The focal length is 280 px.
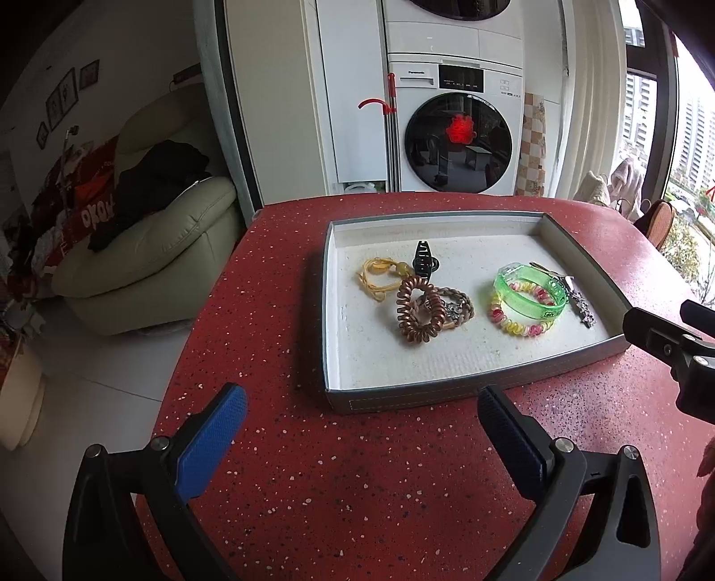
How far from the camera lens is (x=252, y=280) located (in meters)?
0.302

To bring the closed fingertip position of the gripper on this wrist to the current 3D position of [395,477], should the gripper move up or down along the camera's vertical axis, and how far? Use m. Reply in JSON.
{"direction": "down", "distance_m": 0.071}

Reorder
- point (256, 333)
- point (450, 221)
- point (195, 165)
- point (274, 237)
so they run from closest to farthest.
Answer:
point (256, 333)
point (450, 221)
point (274, 237)
point (195, 165)

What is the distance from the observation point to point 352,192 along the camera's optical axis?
1231 mm

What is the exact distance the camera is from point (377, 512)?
130mm

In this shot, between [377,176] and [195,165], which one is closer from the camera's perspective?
[195,165]

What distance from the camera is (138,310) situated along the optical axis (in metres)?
0.811

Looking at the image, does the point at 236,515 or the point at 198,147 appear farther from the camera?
the point at 198,147

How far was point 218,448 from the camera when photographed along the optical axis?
0.260 feet

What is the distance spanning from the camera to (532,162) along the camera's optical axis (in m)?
1.029

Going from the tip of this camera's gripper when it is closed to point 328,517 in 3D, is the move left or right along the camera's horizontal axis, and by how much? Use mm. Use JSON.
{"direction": "left", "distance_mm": 19}

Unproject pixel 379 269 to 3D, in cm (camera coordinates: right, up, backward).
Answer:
(1.9, 3.6, -27.6)

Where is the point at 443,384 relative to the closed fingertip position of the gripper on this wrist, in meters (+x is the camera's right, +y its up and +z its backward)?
(0.049, -0.011, -0.023)

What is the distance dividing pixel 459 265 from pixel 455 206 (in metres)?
0.166

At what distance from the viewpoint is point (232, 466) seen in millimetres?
155

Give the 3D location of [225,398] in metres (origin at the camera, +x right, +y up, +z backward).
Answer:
(-0.051, -0.035, -0.091)

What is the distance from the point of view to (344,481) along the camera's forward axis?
0.481 feet

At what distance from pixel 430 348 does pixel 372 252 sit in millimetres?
142

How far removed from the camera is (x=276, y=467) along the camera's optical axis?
155mm

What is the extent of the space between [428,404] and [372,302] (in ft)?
0.356

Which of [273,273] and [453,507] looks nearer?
[453,507]

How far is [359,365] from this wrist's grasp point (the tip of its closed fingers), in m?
0.076

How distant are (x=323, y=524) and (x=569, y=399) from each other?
197mm

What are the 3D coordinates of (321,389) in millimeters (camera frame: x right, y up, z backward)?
(-29, -62, -196)

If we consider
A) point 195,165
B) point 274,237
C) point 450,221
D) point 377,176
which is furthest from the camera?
point 377,176

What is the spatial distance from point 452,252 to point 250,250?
0.260 m

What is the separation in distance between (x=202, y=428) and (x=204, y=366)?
6.82 inches
